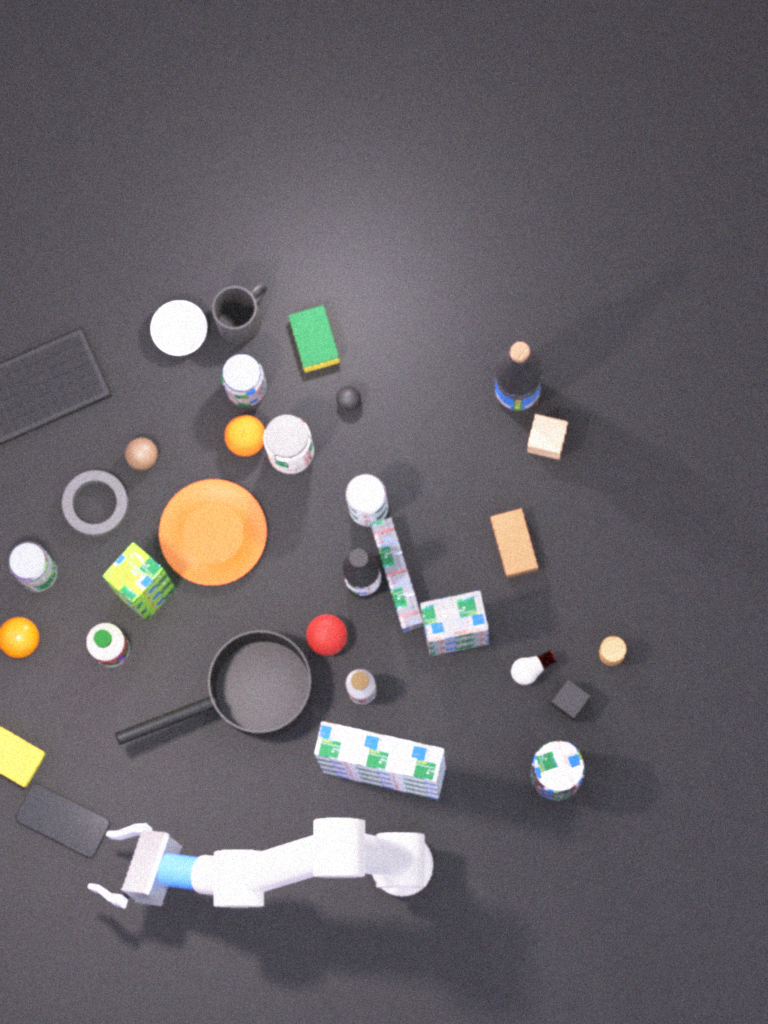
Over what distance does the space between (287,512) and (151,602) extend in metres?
0.289

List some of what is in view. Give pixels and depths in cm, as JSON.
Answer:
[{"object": "can", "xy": [32, 566], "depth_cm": 474.6}, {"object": "cube", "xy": [570, 700], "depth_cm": 475.2}]

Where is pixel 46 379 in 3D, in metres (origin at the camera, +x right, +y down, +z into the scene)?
(-0.578, -0.227, 4.915)

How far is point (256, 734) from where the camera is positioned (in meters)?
4.746

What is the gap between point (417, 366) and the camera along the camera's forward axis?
491.6 centimetres

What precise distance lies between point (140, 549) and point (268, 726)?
38.6 centimetres

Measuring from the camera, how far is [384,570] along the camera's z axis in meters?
4.839

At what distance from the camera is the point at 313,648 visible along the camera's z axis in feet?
15.704

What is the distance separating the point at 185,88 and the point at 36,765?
1.212 m

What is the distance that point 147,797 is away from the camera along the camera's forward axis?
4789mm

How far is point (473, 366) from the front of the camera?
4913 millimetres

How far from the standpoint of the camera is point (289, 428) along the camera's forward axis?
477.3cm

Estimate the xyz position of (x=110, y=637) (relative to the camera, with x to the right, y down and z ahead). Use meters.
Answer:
(-0.450, 0.206, 4.717)

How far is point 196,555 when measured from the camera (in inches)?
191.38

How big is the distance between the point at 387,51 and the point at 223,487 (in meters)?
0.829
